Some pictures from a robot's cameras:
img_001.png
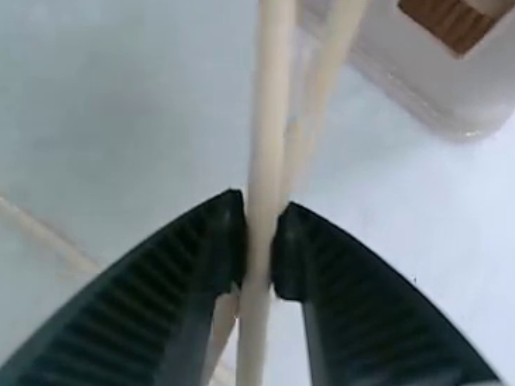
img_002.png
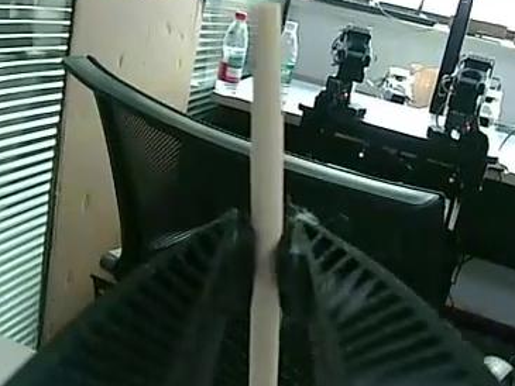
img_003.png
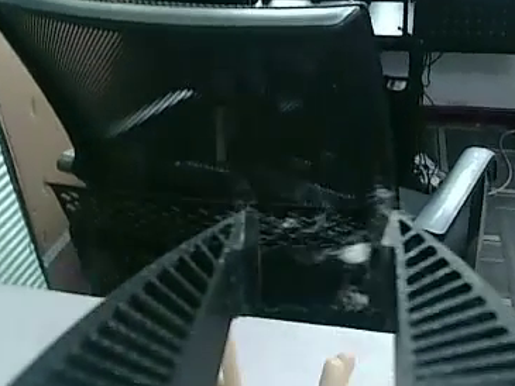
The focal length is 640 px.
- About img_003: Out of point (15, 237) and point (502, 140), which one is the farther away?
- Point (502, 140)
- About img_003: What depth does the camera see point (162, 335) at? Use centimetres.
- About 9.8 cm
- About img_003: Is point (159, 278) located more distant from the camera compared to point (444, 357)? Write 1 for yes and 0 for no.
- 1
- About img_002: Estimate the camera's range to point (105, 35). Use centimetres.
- About 102.4 cm
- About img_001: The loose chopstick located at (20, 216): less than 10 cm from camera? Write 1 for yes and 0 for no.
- 0
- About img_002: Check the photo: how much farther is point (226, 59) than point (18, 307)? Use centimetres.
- About 46.8 cm
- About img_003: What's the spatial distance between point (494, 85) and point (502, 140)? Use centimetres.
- About 17.6 cm
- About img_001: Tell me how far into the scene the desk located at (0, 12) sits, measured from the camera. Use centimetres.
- About 23.5 cm
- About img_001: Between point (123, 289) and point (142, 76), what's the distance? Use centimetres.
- About 13.8 cm
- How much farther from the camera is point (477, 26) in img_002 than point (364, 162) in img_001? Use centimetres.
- 175.6 cm
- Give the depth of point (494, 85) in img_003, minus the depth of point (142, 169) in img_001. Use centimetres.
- 176.5 cm
